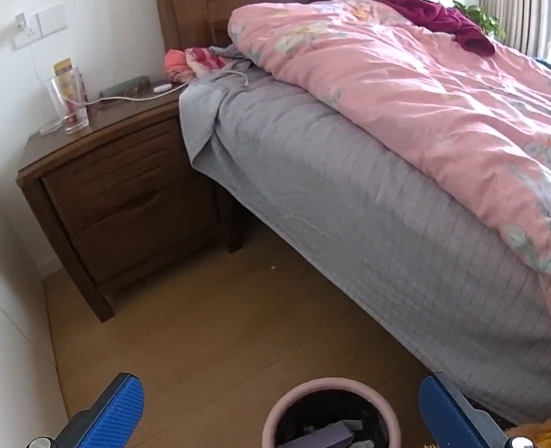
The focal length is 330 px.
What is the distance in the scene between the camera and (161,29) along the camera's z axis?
871 mm

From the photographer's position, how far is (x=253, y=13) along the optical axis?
0.753 meters

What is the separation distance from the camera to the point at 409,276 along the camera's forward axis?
40.7 centimetres

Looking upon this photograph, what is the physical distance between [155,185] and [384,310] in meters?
0.562

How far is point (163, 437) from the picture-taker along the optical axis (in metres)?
0.544

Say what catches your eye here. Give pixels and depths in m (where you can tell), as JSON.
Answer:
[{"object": "clear glass", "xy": [70, 101]}, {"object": "pink bin", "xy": [329, 445], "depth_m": 0.400}, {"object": "wooden floor", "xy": [192, 334], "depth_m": 0.754}, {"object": "wooden nightstand", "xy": [122, 190], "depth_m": 0.687}, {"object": "grey-sheeted bed", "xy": [363, 206], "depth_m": 0.432}, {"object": "maroon cloth", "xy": [416, 8]}]

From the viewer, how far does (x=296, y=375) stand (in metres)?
0.653

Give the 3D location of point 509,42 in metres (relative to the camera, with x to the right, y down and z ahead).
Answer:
(1.637, -1.402, 1.657)

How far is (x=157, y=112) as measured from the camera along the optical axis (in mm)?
651

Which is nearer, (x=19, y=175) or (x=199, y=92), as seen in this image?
(x=19, y=175)

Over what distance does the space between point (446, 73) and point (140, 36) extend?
0.852 m

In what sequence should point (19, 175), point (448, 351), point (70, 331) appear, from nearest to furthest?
point (448, 351)
point (19, 175)
point (70, 331)

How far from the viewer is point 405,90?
15.80 inches

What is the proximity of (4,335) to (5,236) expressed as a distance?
40.1 centimetres

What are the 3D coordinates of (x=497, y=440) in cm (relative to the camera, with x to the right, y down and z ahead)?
(5.7, 5.2, 5.5)

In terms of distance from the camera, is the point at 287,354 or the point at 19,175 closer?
the point at 19,175

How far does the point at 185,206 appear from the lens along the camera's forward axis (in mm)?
811

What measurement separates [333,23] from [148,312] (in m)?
0.895
